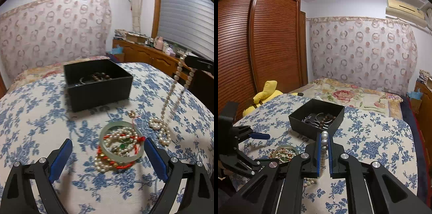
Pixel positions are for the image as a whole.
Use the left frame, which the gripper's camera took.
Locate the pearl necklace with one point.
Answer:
(167,98)

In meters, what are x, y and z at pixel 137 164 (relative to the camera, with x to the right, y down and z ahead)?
(0.042, 0.081, 0.122)

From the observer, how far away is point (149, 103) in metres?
0.221

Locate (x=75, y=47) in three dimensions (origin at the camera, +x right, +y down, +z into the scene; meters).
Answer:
(-0.627, -1.197, 1.708)

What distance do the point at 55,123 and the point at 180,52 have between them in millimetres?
1872

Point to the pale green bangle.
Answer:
(120, 141)

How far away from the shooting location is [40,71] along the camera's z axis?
3.323 feet

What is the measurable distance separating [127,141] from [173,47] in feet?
5.882

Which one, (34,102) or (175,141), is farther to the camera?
(34,102)

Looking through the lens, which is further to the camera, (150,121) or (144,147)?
(150,121)

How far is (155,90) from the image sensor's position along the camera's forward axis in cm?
26.7

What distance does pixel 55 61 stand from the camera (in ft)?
5.540

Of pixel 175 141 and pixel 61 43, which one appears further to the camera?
pixel 61 43

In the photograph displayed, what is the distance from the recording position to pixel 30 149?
0.122 m

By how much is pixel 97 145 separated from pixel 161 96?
21.4 centimetres

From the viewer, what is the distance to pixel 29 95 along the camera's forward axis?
0.230m

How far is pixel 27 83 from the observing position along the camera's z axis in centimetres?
80.2

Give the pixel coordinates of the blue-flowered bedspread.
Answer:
(31, 125)

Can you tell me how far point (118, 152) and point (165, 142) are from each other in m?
0.085

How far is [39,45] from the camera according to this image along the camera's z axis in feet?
4.263
